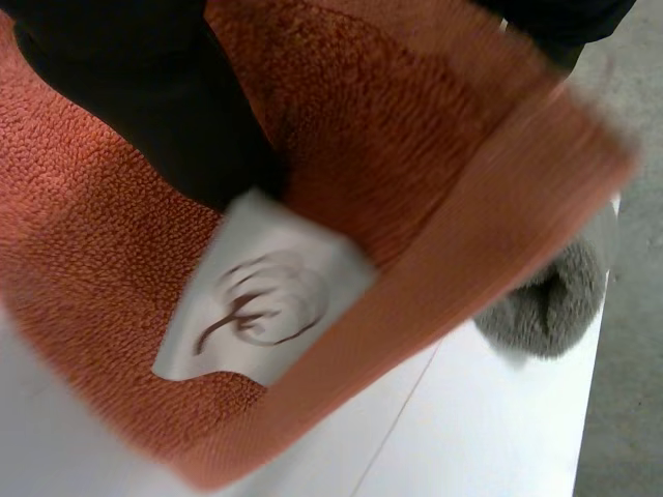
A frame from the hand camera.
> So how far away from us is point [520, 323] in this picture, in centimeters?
Around 25.3 centimeters.
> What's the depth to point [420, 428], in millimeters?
The depth is 215 millimeters.
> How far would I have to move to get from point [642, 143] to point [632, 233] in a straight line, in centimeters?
Roughly 13.9 centimeters in a straight line.
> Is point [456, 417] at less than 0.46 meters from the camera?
Yes.
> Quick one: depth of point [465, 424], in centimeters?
Looks like 23.0 centimeters.
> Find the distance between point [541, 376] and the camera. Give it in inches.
Roughly 10.9 inches from the viewpoint.
